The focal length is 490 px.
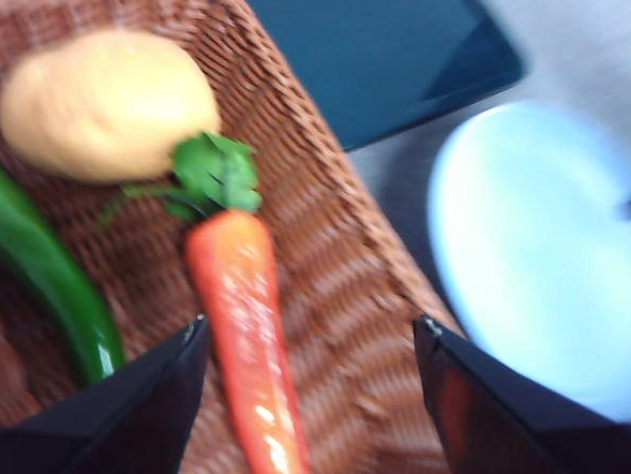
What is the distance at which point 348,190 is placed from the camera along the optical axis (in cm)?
23.1

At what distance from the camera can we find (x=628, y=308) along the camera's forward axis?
0.332 metres

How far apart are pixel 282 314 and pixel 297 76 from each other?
0.526 ft

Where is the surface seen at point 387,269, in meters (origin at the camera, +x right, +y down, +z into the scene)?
(0.033, 0.015, 0.225)

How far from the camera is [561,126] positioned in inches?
14.44

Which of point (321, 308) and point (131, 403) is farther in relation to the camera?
point (321, 308)

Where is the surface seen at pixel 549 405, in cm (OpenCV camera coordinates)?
(3.3, 2.4, 7.0)

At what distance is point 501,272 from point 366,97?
0.481 ft

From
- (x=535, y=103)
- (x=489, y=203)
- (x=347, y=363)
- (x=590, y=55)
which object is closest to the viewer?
(x=347, y=363)

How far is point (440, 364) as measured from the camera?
9.3 centimetres

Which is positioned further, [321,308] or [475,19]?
[475,19]

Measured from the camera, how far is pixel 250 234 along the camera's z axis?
0.218 m

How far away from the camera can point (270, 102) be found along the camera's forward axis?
0.820 feet

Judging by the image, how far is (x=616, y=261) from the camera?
346mm

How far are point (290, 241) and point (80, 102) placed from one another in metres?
0.116

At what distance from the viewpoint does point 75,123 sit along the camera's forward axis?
0.652 ft

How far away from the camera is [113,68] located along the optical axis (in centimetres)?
20.3

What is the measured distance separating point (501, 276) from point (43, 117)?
0.267 meters

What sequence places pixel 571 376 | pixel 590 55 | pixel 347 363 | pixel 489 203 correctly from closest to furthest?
pixel 347 363 → pixel 571 376 → pixel 489 203 → pixel 590 55

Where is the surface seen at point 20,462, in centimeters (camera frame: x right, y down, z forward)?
(-3.2, 2.5, 5.3)

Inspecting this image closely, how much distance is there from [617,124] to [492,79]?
0.126 meters

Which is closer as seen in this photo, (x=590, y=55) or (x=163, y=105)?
(x=163, y=105)

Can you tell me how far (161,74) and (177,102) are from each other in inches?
0.52
